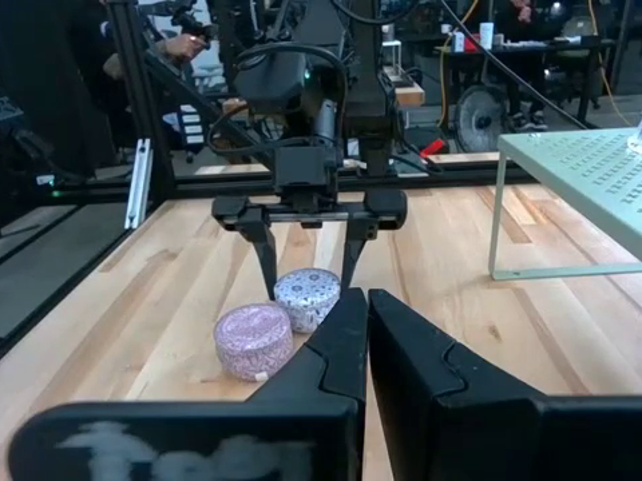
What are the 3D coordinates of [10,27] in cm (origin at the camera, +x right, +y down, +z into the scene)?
(-184.5, -126.7, 261.0)

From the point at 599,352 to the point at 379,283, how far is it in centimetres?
20.8

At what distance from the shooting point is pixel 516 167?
0.716 m

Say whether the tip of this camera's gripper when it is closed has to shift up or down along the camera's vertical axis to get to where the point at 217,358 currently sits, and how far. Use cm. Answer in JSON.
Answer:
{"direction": "down", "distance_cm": 8.5}

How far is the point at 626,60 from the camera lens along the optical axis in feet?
12.314

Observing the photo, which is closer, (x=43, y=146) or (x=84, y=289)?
(x=84, y=289)

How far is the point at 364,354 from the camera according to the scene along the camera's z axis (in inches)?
2.86

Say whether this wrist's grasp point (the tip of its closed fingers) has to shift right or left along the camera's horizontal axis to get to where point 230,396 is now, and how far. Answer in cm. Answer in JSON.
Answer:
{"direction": "left", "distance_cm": 8.4}

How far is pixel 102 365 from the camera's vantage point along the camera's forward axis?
385 millimetres

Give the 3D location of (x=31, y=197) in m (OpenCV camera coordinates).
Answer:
(-0.518, -0.078, 0.789)

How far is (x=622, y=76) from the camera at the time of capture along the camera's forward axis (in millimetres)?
3790

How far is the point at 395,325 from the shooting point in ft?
0.276

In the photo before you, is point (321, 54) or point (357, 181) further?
point (357, 181)

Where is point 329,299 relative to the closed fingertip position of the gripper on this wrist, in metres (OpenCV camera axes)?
(-0.006, 0.035, 0.283)

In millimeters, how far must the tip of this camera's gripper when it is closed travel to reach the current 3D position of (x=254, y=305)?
279

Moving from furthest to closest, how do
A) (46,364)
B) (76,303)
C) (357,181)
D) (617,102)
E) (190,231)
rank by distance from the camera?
1. (617,102)
2. (357,181)
3. (190,231)
4. (76,303)
5. (46,364)

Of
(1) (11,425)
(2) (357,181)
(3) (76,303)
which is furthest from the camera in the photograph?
(2) (357,181)

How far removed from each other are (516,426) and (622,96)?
192.32 inches

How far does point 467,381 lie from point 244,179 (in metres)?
0.738

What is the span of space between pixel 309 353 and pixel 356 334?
0.011m

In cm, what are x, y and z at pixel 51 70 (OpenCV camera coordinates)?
(-177.5, -112.4, 289.3)

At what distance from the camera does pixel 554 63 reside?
11.758ft

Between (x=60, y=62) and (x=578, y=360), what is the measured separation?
11.512 feet

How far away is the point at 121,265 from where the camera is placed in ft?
1.806

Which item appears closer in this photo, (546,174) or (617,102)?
(546,174)

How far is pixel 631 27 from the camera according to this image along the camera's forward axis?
366.4cm

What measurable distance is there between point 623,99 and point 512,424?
4.906 m
